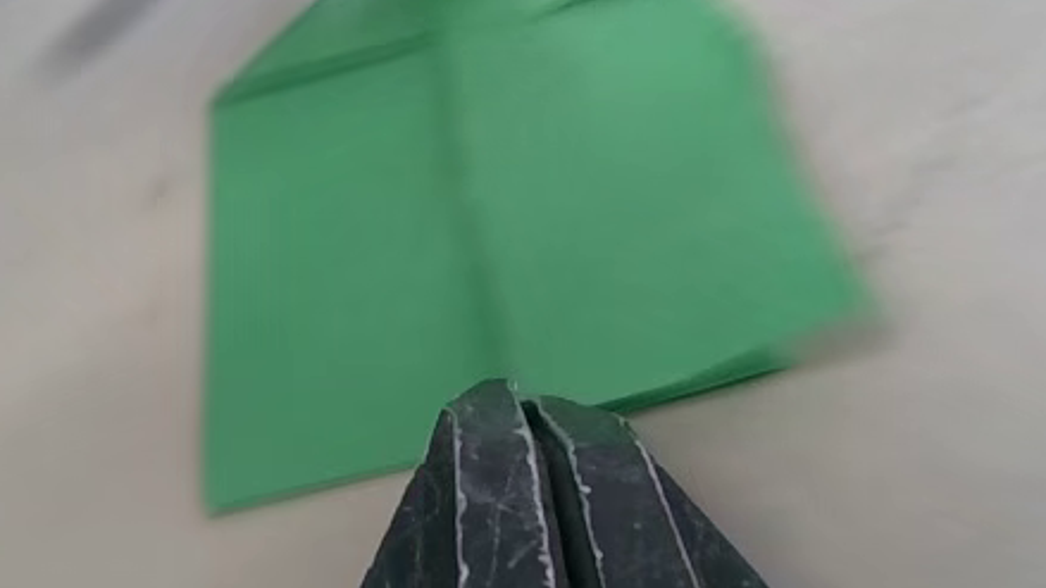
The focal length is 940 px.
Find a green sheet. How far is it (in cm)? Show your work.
Position in the image: (518, 170)
Edge pixels: (213, 189), (756, 52)
Size in pixels = √((756 - 213)² + (189 - 52)²) = 560 px
True size ≈ 8.9 cm
Depth = focal length × true size / size in pixels = 940 × 8.9 / 560 = 14.9 cm
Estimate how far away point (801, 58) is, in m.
0.13
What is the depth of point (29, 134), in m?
0.18
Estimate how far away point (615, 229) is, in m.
0.12
